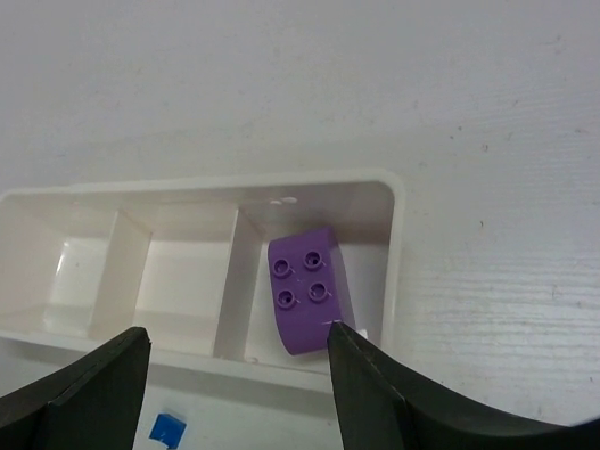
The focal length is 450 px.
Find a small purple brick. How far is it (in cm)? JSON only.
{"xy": [311, 295], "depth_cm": 20.9}
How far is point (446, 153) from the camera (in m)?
0.250
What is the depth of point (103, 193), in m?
0.262
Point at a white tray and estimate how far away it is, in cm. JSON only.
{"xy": [81, 262], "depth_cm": 34.1}
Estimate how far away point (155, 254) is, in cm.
30.9
